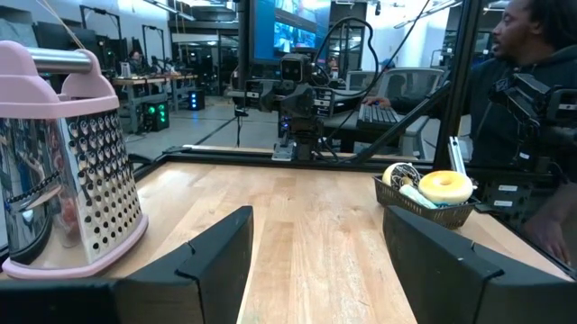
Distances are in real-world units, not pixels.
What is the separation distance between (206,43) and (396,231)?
18.949 ft

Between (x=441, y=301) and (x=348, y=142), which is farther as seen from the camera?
(x=348, y=142)

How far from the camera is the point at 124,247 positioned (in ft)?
1.208

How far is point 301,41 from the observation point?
135.6 centimetres

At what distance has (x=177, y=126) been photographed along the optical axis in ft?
15.660

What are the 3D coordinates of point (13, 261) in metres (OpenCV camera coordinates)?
(-0.309, 0.108, 0.323)

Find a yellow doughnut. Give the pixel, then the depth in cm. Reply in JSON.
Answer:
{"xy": [445, 187], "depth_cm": 48.1}

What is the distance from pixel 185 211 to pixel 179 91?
17.349ft

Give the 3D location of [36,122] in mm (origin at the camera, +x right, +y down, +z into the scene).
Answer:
(-249, -41, 283)

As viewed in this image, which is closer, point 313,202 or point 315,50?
point 313,202

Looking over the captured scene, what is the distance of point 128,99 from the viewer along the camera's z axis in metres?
4.316

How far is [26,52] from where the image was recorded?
27.4cm

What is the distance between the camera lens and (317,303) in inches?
12.70

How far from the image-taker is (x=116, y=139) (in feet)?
1.204

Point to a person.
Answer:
[532,62]

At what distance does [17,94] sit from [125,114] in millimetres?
4810

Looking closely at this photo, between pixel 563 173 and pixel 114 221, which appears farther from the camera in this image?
pixel 563 173

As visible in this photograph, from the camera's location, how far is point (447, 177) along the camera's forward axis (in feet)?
1.633

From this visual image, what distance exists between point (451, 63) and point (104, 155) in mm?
728
